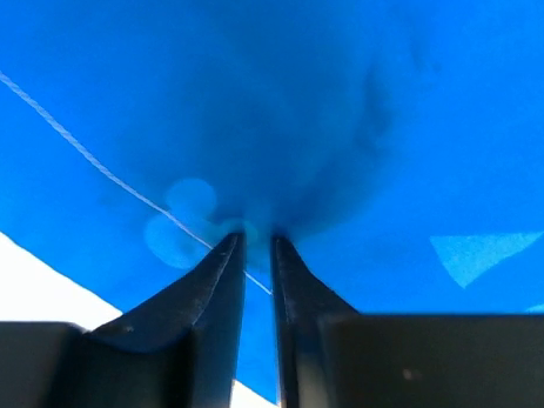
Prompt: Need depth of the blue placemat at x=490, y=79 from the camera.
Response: about 110 millimetres

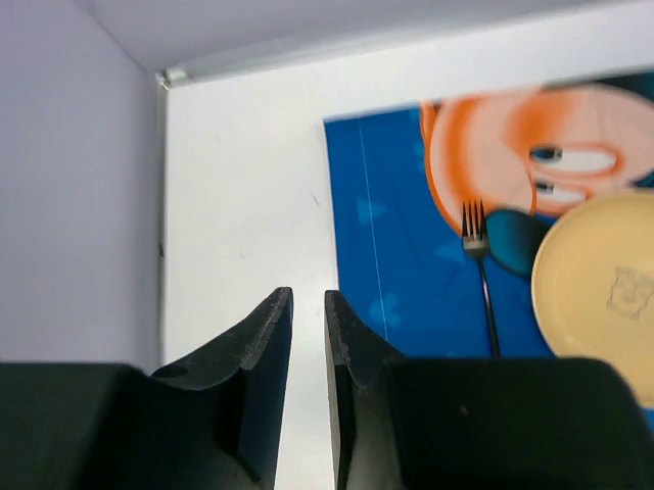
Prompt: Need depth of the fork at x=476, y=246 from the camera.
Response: about 419 millimetres

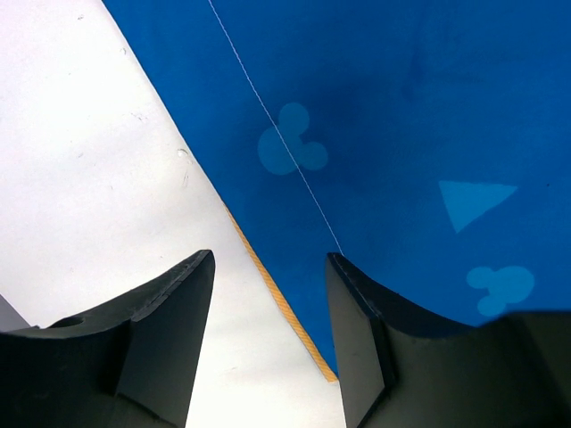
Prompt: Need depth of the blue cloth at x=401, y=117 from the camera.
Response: about 158 millimetres

